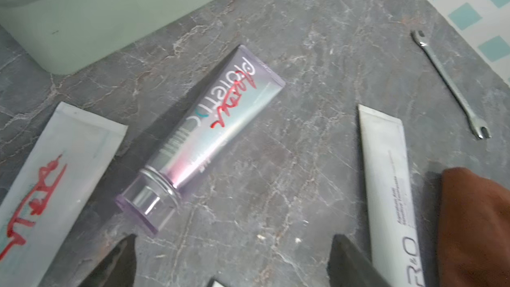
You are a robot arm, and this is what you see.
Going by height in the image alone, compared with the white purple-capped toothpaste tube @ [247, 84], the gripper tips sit lower.
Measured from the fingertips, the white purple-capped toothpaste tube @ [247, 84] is 14.6 cm away.
